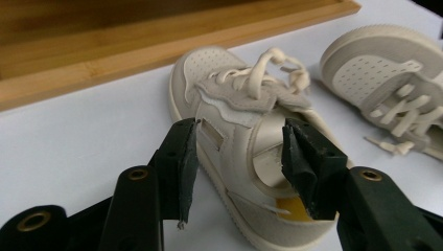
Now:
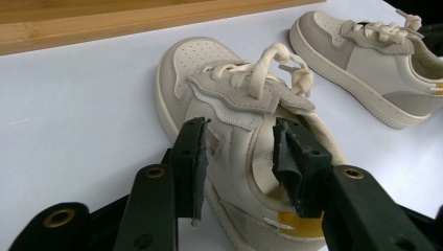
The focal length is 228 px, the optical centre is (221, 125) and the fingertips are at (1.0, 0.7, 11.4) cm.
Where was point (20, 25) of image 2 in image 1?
[82, 65]
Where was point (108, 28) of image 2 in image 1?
[153, 61]
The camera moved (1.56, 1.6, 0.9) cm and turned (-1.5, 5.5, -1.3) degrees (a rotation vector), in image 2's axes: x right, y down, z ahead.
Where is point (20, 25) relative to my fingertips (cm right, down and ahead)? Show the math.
In image 1: (82, 65)
Lens distortion: small
Without the rotation = (82, 65) rotated by (1.5, -5.5, 1.3) degrees = (50, 51)
Shift in x = 50 - 20 = 30 px
Pixels from centre = 50 - 221 = -171 px
Depth = (focal length * move right - pixels from centre * move ahead) / shift = (228 * 1.56 - (-171) * 0.9) / 30 = (355.68 - (-153.9)) / 30 = 509.58 / 30 = 17.0 cm
Right of the camera: about -15.2 cm
Down from the camera: about -7.5 cm
Offset = (right, down, depth) - fingertips = (-15.2, -7.5, 17.0) - (1.0, 0.7, 11.4) = (-16.2, -8.2, 5.6) cm
Would closing now pinch that exact spot? no
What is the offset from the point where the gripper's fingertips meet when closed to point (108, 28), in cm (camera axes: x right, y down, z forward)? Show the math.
In image 1: (153, 61)
Lens distortion: small
Without the rotation = (153, 61) rotated by (1.5, -5.5, 1.3) degrees = (129, 50)
Shift in y = 50 - 28 = 22 px
Pixels from centre = 50 - 125 = -75 px
Depth = (focal length * move down - pixels from centre * move ahead) / shift = (228 * 1.6 - (-75) * 0.9) / 22 = (364.8 - (-67.5)) / 22 = 432.3 / 22 = 19.7 cm
Right of the camera: about -10.0 cm
Down from the camera: about -8.4 cm
Offset = (right, down, depth) - fingertips = (-10.0, -8.4, 19.7) - (1.0, 0.7, 11.4) = (-11.0, -9.1, 8.3) cm
Would closing now pinch that exact spot? no
